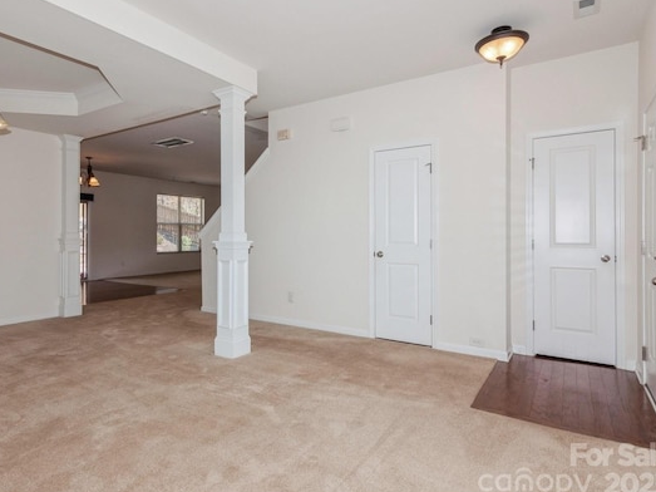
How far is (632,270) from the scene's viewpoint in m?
3.75

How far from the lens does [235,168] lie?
394 cm

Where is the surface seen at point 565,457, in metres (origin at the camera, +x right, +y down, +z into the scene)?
(1.24, 1.11, 2.25)

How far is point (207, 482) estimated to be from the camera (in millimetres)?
1895

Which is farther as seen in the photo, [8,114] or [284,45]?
[8,114]

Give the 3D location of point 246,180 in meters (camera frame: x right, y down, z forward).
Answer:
(-1.13, -0.90, 5.59)

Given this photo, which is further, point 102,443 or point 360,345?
point 360,345

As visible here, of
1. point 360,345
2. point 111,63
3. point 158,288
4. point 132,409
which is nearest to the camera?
point 132,409

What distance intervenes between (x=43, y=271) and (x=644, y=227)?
22.6 feet

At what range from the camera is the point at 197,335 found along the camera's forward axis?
4.66 metres

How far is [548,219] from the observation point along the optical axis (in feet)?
13.3

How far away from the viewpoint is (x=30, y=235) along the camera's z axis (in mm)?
5457

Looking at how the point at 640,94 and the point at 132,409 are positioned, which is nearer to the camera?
the point at 132,409

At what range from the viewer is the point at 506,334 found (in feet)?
13.1

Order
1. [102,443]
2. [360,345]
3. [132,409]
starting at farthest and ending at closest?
1. [360,345]
2. [132,409]
3. [102,443]

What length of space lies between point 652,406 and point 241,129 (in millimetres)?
3928

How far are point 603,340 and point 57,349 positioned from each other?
525cm

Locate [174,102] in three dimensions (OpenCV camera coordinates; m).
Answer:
(-1.63, -1.52, 4.26)

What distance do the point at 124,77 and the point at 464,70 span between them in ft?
10.5

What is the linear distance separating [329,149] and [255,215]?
4.56 ft

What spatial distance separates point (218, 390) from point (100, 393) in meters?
0.86

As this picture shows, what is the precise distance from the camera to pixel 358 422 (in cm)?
257

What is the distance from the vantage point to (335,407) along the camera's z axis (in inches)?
110
